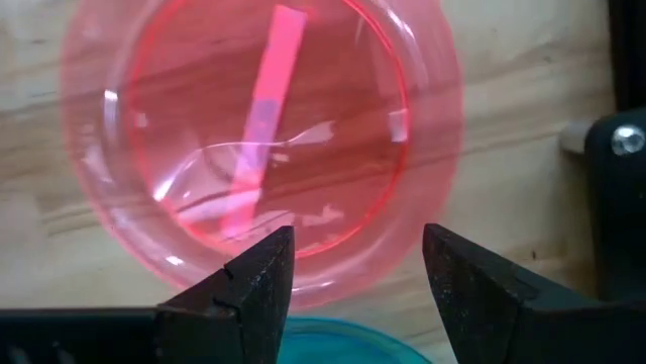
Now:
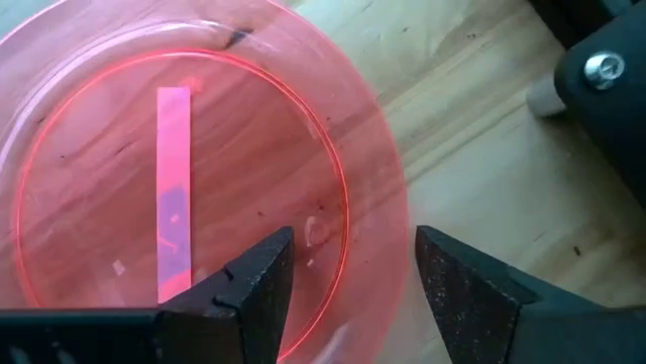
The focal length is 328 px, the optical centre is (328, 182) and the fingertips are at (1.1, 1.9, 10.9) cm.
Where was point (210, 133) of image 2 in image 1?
[310, 55]
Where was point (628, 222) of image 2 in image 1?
[580, 250]
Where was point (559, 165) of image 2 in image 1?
[556, 191]
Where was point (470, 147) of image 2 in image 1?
[496, 152]
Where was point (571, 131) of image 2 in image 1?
[579, 169]
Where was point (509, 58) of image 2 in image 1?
[565, 91]
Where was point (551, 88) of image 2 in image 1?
[583, 133]
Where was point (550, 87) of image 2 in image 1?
[583, 131]
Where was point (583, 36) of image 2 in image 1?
[631, 106]
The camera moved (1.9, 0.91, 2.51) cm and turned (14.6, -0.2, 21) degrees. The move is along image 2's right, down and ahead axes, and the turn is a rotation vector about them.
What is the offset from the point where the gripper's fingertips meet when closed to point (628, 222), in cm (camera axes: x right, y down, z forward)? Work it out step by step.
In image 1: (580, 250)
Lens distortion: small
Corrected for the turn = (580, 250) rotated by (-14.6, 0.2, -21) degrees = (618, 237)
Shift in y = 237 - 222 = 15 px
Pixels from centre = 237 - 182 = 55 px
Depth = (focal length × move down - pixels from centre × move ahead) / shift = (328 × 0.91 - 55 × 2.51) / 15 = (298.48 - 138.05) / 15 = 160.43 / 15 = 10.7 cm
Right of the camera = (x - centre x) × depth / focal length = (628 - 328) × 10.7 / 328 = 9.8 cm
Down from the camera = (y - centre y) × depth / focal length = (222 - 182) × 10.7 / 328 = 1.3 cm
Offset = (right, down, depth) - fingertips = (9.8, 1.3, 10.7) - (1.1, 1.9, 10.9) = (8.7, -0.6, -0.2) cm
Between the fingers? no
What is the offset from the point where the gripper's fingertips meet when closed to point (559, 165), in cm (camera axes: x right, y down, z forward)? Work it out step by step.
In image 1: (556, 191)
Lens distortion: small
Corrected for the turn = (556, 191) rotated by (-14.6, 0.2, -21) degrees = (562, 190)
Shift in y = 190 - 165 = 25 px
Pixels from centre = 190 - 182 = 8 px
Depth = (focal length × move down - pixels from centre × move ahead) / shift = (328 × 0.91 - 8 × 2.51) / 25 = (298.48 - 20.08) / 25 = 278.4 / 25 = 11.1 cm
Right of the camera = (x - centre x) × depth / focal length = (559 - 328) × 11.1 / 328 = 7.8 cm
Down from the camera = (y - centre y) × depth / focal length = (165 - 182) × 11.1 / 328 = -0.6 cm
Offset = (right, down, depth) - fingertips = (7.8, -0.6, 11.1) - (1.1, 1.9, 10.9) = (6.7, -2.5, 0.2) cm
Between the fingers? no
